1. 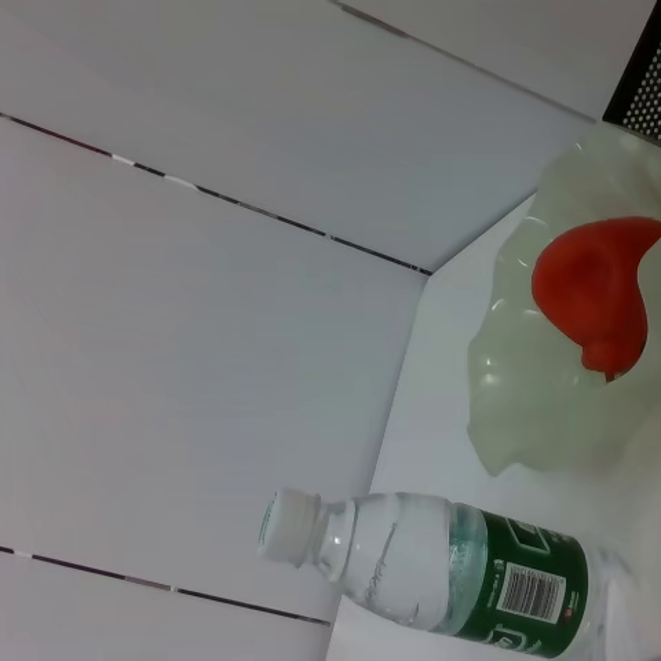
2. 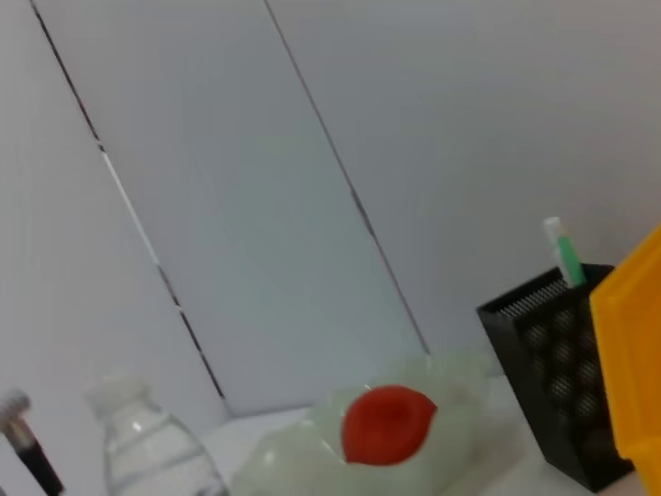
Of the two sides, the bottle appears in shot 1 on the right.
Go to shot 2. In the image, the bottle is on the left.
